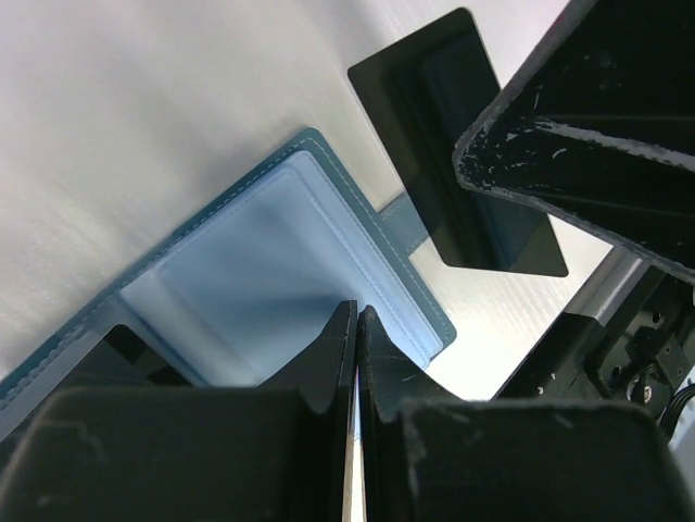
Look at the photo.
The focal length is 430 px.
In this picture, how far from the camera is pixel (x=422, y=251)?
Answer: Around 17.1 centimeters.
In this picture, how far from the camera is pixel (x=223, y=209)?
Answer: Around 13.2 centimeters.
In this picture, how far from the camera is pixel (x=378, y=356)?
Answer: Around 9.7 centimeters.
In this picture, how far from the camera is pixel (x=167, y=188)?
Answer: Around 12.8 centimeters.
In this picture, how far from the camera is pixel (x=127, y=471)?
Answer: Around 3.0 centimeters.
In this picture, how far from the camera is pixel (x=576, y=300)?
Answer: Around 22.4 centimeters.
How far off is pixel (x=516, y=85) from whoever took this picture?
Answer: Around 9.6 centimeters.
